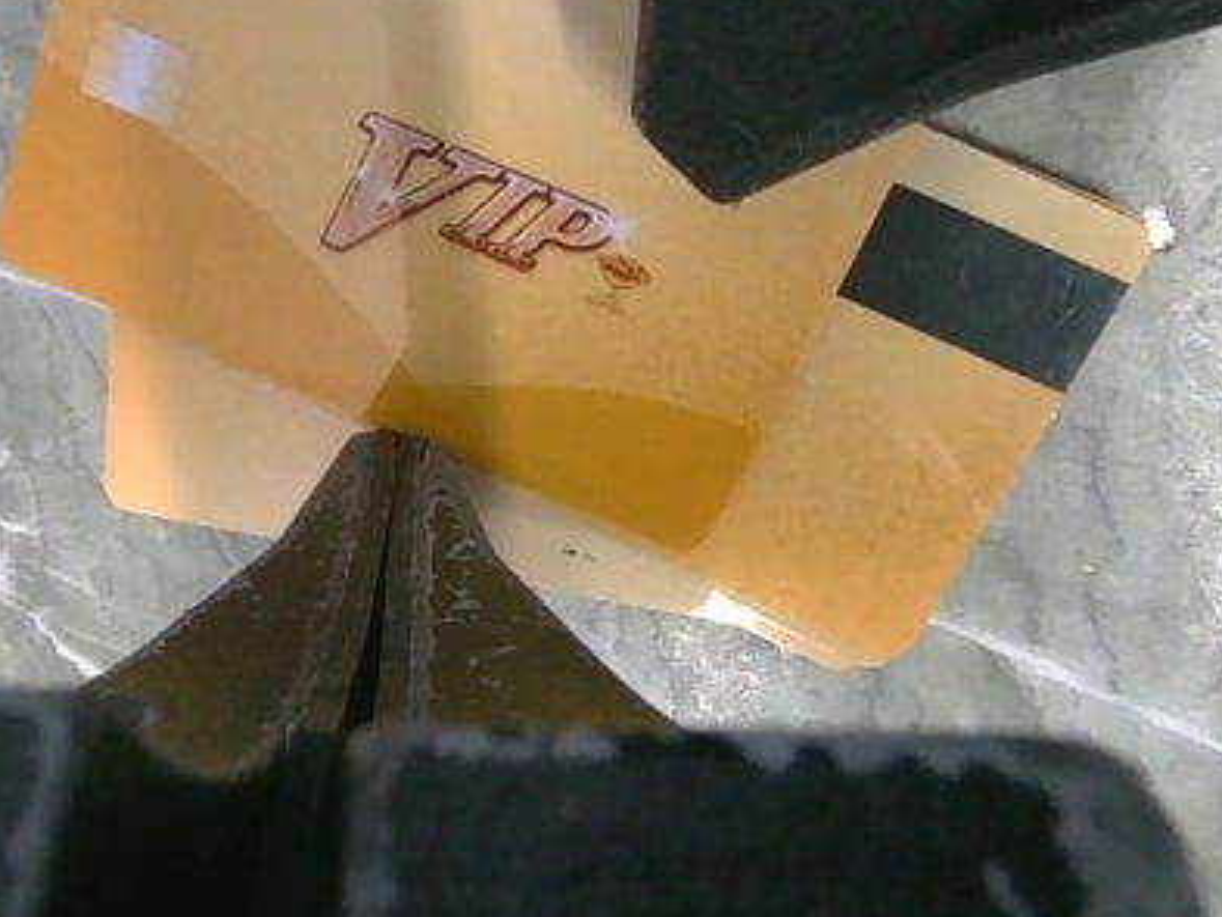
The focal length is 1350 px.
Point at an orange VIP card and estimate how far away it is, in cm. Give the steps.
Location: (343, 181)
Opposite edges: (48, 20), (812, 336)
Size in pixels = sqrt((812 - 48)^2 + (336 - 20)^2) = 827 px
Physical size ≈ 8.6 cm
Depth = focal length * physical size / size in pixels = 1350 * 8.6 / 827 = 14.0 cm
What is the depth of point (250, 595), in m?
0.097
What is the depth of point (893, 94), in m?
0.103
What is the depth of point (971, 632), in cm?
14.9
